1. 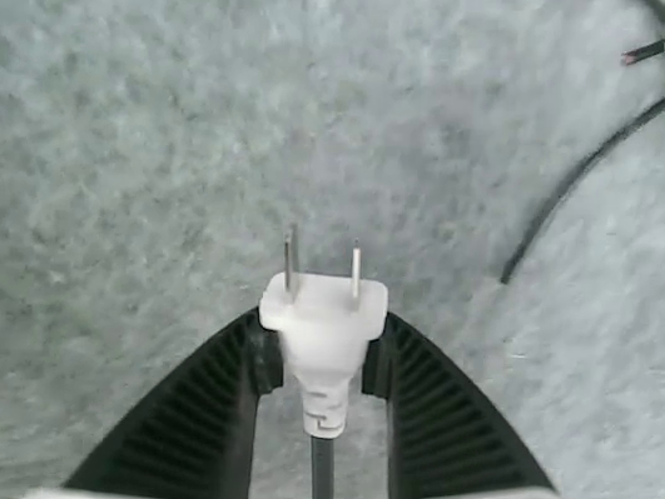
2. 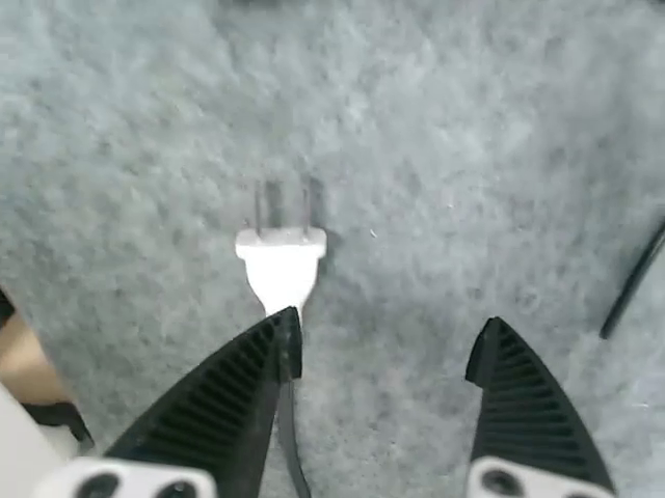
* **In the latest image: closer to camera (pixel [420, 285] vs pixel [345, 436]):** Pixel [420, 285].
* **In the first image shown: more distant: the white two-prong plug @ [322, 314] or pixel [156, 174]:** Pixel [156, 174].
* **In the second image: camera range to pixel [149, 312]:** 14.6 cm.
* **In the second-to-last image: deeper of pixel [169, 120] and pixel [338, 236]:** Pixel [338, 236].
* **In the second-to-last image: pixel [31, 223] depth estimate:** 14.8 cm.
